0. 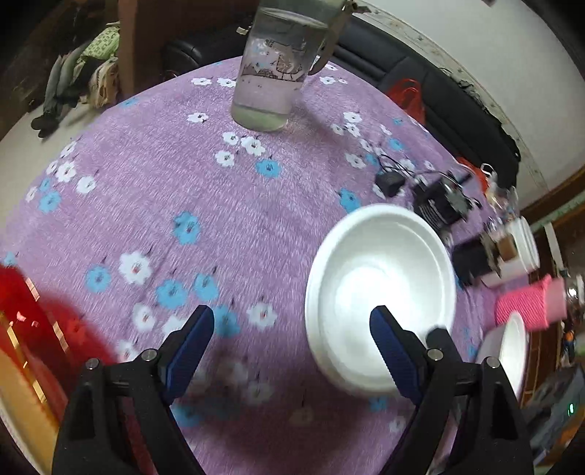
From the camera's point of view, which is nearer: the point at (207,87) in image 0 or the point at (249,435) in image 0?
the point at (249,435) in image 0
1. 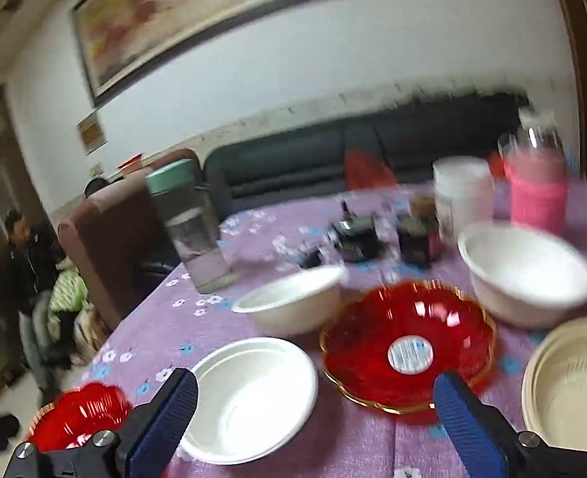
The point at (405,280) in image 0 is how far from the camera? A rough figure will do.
171 mm
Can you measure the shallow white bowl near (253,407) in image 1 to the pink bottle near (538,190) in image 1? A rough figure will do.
392 mm
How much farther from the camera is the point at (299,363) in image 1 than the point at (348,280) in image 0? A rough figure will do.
80 mm
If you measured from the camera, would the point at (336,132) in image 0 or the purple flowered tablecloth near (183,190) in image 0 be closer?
the purple flowered tablecloth near (183,190) in image 0
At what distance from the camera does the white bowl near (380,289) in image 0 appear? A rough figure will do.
172 mm
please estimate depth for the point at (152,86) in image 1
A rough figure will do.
1788 mm
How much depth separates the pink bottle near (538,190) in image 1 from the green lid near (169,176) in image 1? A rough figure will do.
141 mm
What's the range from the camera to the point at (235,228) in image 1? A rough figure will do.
705 mm
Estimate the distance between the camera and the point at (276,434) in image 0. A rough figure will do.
118 mm
